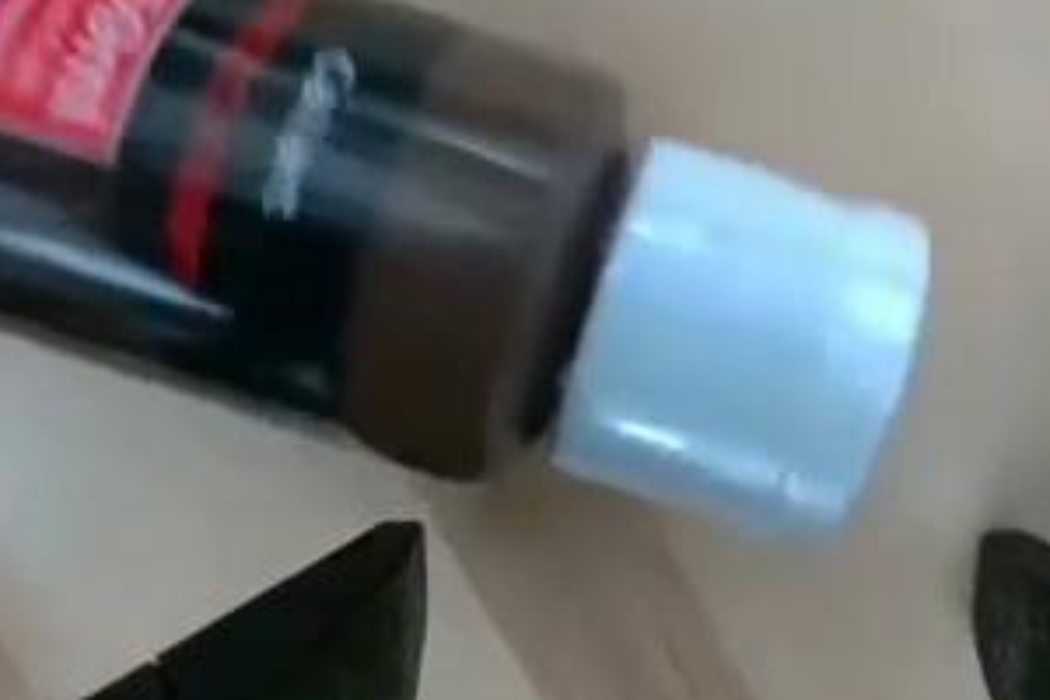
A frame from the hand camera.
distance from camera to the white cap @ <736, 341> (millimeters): 83
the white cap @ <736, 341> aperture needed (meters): 0.02
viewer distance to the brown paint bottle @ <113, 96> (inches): 3
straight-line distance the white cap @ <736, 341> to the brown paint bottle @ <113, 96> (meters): 0.05
